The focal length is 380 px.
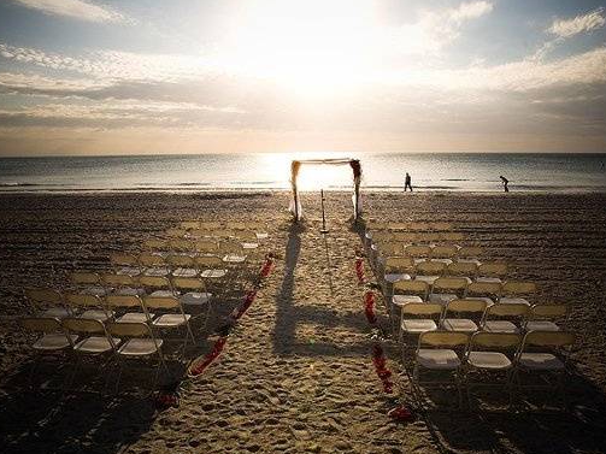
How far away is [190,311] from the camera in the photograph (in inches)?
280

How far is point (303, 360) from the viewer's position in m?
5.31

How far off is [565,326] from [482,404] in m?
3.05

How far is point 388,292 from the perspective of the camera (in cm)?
773

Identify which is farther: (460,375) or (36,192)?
(36,192)

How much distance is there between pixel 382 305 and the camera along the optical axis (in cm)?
721

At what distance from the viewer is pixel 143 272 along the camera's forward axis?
7.76 m

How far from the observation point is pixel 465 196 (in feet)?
80.1

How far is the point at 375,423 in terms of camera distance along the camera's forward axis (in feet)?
13.4

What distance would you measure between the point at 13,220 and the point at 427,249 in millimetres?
17816

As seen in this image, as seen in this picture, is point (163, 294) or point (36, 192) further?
point (36, 192)

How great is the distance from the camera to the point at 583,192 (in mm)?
29049

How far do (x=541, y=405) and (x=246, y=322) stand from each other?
440 cm

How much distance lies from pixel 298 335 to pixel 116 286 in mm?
3436

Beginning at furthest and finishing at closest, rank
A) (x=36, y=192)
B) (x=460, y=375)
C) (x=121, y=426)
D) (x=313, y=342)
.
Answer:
(x=36, y=192) > (x=313, y=342) > (x=460, y=375) > (x=121, y=426)

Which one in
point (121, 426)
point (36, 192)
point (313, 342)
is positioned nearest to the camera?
point (121, 426)

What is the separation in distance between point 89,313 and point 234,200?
1911 cm

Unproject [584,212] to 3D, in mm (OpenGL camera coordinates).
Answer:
(13288, 676, -17581)

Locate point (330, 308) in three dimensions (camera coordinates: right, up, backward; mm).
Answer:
(523, -1540, -7082)

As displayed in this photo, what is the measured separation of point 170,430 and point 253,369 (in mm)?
1339

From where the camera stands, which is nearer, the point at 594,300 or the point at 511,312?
the point at 511,312

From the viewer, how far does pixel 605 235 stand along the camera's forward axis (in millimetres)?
12999

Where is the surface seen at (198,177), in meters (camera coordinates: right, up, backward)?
(-14.17, 6.67, -51.48)
